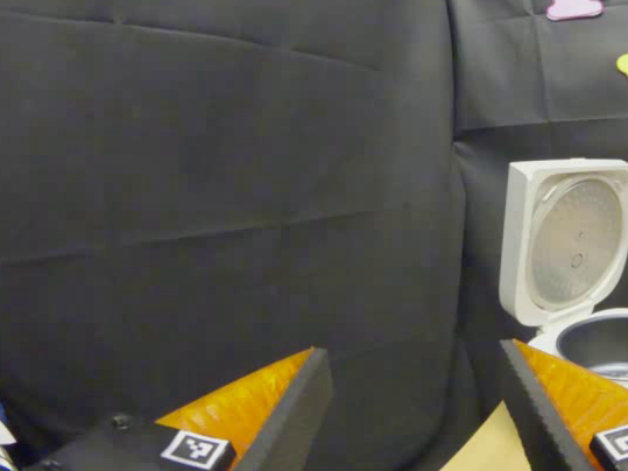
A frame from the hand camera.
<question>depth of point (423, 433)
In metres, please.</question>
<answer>1.114 m</answer>
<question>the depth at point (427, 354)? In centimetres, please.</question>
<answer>109.0 cm</answer>
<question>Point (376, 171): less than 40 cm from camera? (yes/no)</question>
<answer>no</answer>
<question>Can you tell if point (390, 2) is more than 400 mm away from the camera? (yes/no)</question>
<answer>yes</answer>
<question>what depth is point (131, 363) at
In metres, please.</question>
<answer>0.611 m</answer>
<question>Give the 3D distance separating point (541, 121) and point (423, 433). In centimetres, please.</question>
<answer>124.3 cm</answer>
